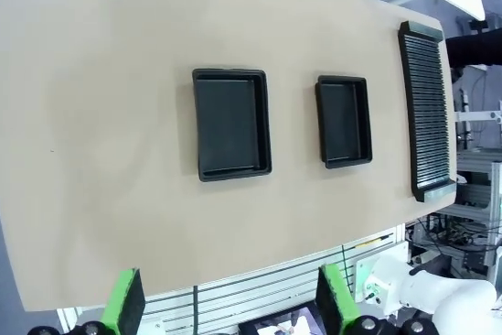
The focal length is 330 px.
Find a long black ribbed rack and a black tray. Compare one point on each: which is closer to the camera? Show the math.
Long black ribbed rack: pixel (419, 39), depth ≈ 74.9 cm
Black tray: pixel (230, 95), depth ≈ 58.6 cm
Comparison: 58.6 < 74.9
Closer: black tray
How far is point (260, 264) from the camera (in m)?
0.642
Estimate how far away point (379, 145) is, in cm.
74.0
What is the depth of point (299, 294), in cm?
85.6
